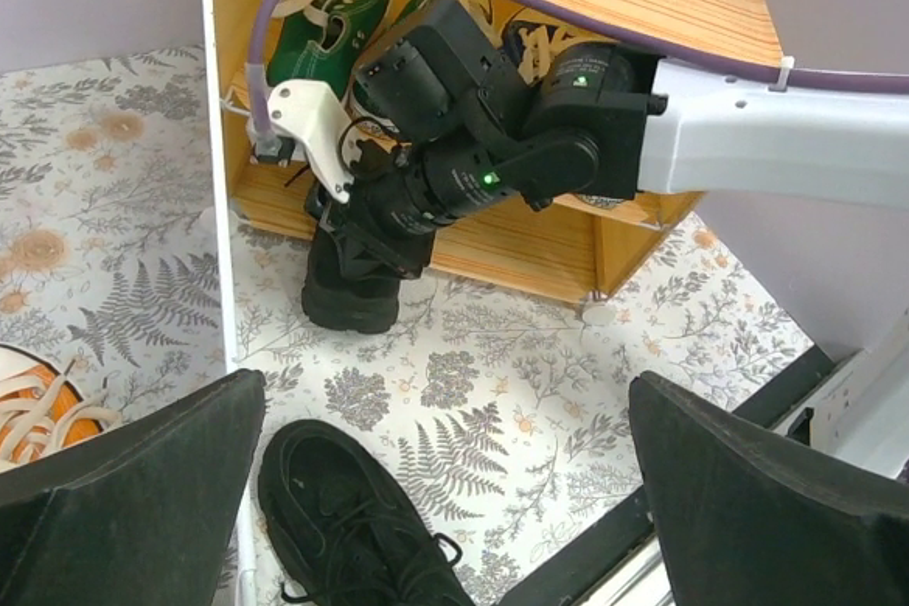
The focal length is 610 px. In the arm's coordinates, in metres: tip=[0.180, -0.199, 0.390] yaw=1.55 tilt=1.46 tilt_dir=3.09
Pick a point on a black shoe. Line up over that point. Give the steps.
Black shoe: at (350, 538)
Spot straight below the gripper: (315, 585)
Error right in the picture ~ 0.019 m
Error up in the picture ~ 0.028 m
Picture right, in the arm's axes = (cos(yaw), sin(yaw)) = (cos(1.55), sin(1.55)) = (0.021, 1.000)
Picture up, in the arm's axes = (-sin(yaw), cos(yaw)) = (-1.000, 0.021)
Move = error right * picture right + error up * picture up = 0.019 * (0.021, 1.000) + 0.028 * (-1.000, 0.021) = (-0.028, 0.020) m
Target = tip + move = (0.180, -0.199) + (-0.028, 0.020) = (0.152, -0.179) m
Length of the move = sqrt((-0.028)**2 + 0.020**2) = 0.034 m
Lined up before moving (within 0.02 m)? 0.034 >= 0.02, so no
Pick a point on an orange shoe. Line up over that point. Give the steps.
Orange shoe: at (22, 410)
Spot straight below the gripper: (315, 585)
Error right in the picture ~ -0.216 m
Error up in the picture ~ 0.103 m
Picture right, in the arm's axes = (cos(yaw), sin(yaw)) = (cos(1.55), sin(1.55)) = (0.021, 1.000)
Picture up, in the arm's axes = (-sin(yaw), cos(yaw)) = (-1.000, 0.021)
Move = error right * picture right + error up * picture up = -0.216 * (0.021, 1.000) + 0.103 * (-1.000, 0.021) = (-0.108, -0.214) m
Target = tip + move = (0.180, -0.199) + (-0.108, -0.214) = (0.072, -0.413) m
Length of the move = sqrt((-0.108)**2 + (-0.214)**2) = 0.240 m
Lined up before moving (within 0.02 m)? 0.240 >= 0.02, so no
